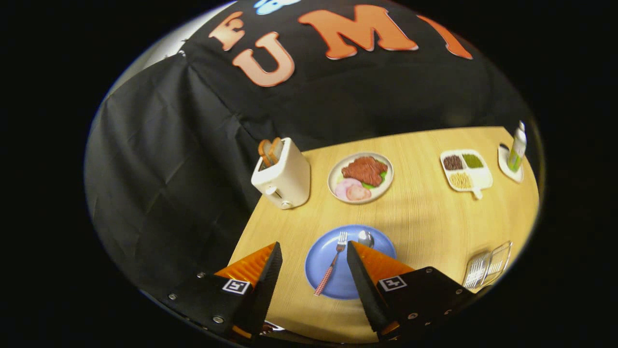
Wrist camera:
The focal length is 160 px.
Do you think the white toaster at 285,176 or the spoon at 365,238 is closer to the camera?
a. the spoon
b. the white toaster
a. the spoon
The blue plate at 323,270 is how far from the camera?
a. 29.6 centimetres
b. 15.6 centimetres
a. 29.6 centimetres
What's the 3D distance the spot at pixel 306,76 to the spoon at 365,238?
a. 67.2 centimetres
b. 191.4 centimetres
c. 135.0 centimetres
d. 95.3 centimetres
a. 67.2 centimetres
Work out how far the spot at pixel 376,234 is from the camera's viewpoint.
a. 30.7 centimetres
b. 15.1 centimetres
a. 30.7 centimetres
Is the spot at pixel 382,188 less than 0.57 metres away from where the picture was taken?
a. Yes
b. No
a. Yes
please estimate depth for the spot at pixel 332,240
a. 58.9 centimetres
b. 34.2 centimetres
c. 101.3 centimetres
b. 34.2 centimetres
